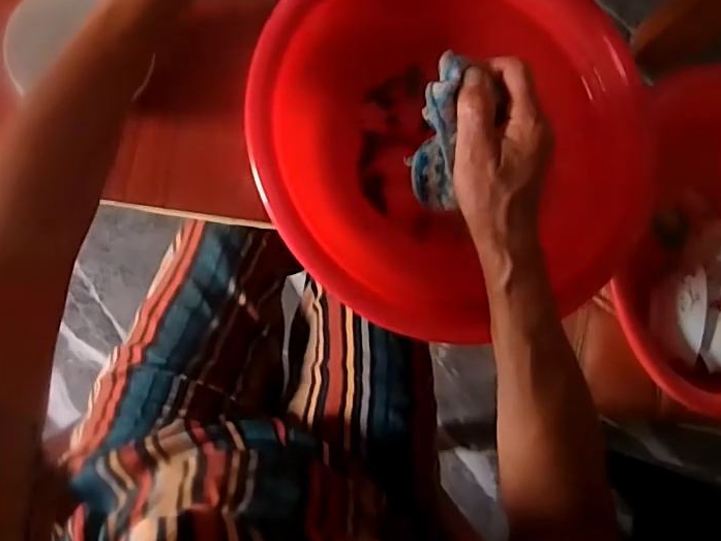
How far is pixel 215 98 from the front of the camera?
0.514 m

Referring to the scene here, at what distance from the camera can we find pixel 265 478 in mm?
464

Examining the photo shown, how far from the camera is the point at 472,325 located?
405mm

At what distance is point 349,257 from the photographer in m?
0.408

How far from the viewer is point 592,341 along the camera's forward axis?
0.698 metres

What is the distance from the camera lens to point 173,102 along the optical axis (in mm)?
502

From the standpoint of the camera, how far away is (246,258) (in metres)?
0.553

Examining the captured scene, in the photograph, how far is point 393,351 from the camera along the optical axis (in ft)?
1.826
